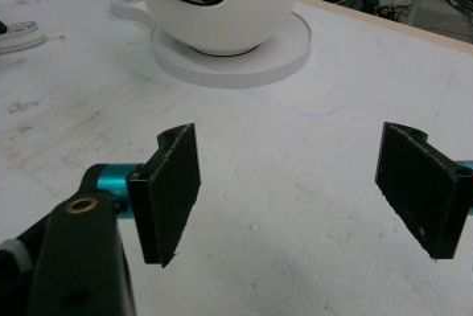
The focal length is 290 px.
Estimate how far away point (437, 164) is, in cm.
8.0
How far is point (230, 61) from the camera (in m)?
0.262
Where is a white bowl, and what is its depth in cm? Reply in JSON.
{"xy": [223, 29], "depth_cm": 22.3}
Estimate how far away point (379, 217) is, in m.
0.177
